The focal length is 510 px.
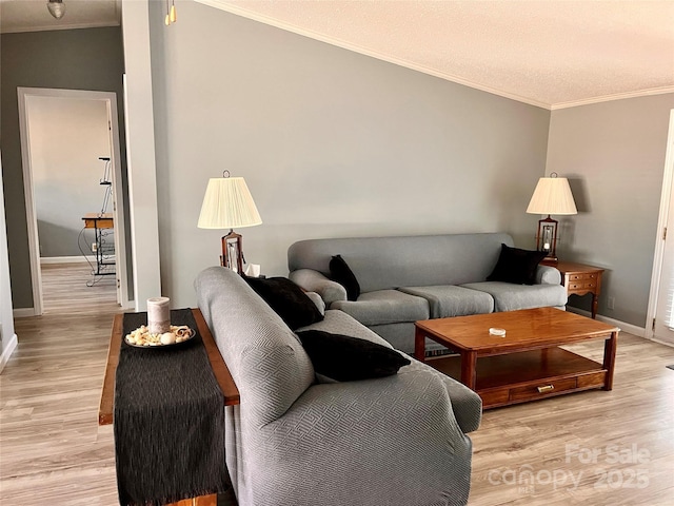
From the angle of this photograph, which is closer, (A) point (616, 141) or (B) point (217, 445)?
(B) point (217, 445)

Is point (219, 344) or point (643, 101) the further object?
point (643, 101)

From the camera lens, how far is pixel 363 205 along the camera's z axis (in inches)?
192

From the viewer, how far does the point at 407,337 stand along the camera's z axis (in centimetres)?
397

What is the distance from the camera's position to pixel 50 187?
8008 millimetres

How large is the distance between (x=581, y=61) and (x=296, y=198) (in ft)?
8.54

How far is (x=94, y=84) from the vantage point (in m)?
5.17

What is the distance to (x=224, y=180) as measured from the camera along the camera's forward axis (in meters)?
3.33

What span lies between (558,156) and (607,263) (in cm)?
127

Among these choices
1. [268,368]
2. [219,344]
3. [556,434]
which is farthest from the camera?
[556,434]

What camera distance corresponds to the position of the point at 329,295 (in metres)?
3.82

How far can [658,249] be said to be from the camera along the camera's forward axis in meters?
4.54

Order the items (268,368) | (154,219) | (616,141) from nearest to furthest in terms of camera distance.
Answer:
(268,368), (154,219), (616,141)

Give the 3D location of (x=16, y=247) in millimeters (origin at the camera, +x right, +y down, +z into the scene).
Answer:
(-3183, -57, 5086)

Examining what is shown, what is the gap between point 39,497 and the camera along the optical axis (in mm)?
2301

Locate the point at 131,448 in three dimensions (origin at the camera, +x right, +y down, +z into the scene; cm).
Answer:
(-68, 65, 170)

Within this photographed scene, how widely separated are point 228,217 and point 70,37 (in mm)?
3190

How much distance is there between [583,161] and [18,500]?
5318mm

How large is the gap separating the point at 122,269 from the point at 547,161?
476 centimetres

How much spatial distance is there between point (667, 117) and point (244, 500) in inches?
180

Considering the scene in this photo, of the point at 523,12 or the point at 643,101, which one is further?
the point at 643,101

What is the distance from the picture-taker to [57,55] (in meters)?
5.02

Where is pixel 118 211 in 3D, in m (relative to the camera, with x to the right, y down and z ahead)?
(-2.30, -0.44, 5.39)
